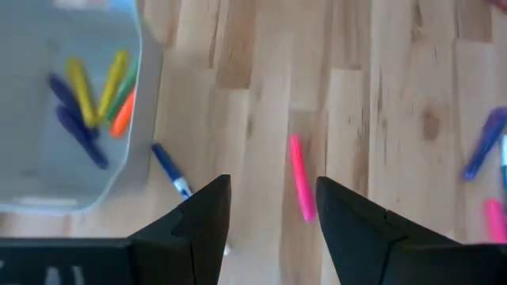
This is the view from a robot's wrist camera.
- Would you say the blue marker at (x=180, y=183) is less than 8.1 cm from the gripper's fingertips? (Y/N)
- N.
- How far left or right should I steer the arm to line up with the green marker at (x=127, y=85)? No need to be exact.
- Left: 6 in.
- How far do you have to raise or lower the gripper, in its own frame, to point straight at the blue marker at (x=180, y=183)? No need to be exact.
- Down: 3 in.
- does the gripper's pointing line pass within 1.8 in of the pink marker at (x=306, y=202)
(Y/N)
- N.
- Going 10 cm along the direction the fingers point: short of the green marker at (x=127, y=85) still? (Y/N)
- Y.
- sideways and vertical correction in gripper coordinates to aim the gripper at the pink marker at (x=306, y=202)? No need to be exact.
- Right: 2 in and down: 3 in.
